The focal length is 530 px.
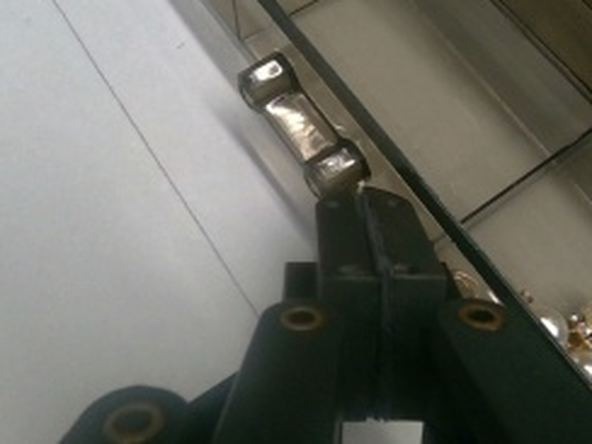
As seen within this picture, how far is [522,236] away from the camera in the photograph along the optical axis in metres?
0.118

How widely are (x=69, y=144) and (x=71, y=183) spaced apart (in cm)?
1.0

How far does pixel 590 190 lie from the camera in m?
0.122

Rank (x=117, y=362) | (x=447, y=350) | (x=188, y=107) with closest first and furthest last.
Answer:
(x=447, y=350) → (x=117, y=362) → (x=188, y=107)

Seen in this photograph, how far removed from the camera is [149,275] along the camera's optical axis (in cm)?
11.4

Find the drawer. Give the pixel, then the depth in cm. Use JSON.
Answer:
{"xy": [430, 59], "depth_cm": 13.4}

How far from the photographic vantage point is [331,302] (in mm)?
75

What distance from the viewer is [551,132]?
12.7 centimetres

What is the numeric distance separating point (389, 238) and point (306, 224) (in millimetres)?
39

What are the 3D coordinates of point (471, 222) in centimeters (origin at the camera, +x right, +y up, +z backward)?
(4.0, 0.0, -11.9)

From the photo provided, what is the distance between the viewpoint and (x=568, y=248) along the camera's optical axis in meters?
0.117

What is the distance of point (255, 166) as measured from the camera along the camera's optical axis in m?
0.123

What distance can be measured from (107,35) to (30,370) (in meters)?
0.082

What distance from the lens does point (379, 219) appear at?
87mm

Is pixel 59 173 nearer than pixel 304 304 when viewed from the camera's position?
No

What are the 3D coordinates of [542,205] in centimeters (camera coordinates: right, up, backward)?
(5.7, 0.4, -12.1)

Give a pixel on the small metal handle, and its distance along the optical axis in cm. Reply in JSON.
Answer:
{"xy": [302, 122], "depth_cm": 9.8}

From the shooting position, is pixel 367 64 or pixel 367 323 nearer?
pixel 367 323

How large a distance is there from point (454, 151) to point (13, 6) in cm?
12.0
